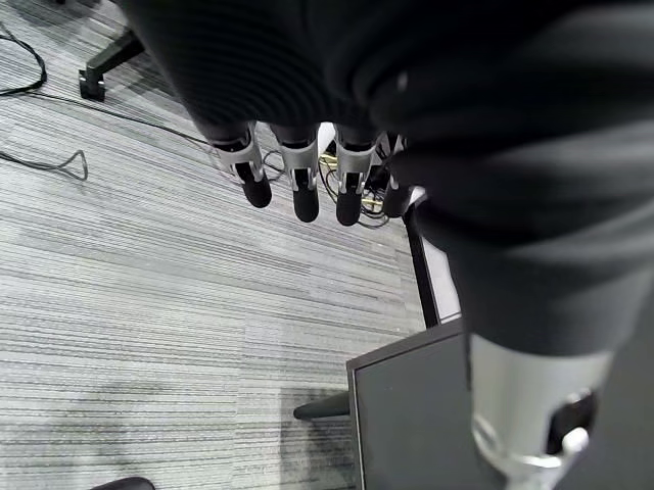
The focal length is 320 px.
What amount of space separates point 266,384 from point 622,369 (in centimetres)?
53.3

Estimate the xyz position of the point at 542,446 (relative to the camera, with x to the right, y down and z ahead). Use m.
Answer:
(0.040, 0.035, 0.062)

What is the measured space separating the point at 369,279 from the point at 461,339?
564 millimetres

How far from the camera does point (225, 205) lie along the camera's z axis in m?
0.74

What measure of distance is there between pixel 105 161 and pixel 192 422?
1.710ft

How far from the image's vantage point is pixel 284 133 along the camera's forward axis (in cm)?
12.5

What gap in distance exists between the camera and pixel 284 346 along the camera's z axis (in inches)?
26.21

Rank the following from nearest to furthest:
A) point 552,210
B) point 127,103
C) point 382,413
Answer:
point 552,210
point 382,413
point 127,103

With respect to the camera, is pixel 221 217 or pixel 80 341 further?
pixel 221 217

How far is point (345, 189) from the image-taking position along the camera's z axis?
16.4 centimetres

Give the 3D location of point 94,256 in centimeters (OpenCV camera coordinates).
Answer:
(-41.0, -1.3, 55.0)

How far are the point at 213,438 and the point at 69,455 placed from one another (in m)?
0.19

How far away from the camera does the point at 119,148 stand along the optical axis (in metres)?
0.66

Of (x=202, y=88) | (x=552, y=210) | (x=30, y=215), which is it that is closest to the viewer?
(x=552, y=210)

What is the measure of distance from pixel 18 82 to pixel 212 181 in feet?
1.26

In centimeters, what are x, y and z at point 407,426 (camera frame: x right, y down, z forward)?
(8.2, 18.4, 36.5)

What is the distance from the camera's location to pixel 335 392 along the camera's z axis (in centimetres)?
68.6

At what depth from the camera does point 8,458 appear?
0.40 meters

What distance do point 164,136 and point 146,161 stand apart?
88 mm

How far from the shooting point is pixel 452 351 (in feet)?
1.11

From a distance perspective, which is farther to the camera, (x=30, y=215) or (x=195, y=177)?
(x=195, y=177)

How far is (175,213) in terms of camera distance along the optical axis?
2.177ft

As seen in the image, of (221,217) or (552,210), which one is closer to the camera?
(552,210)
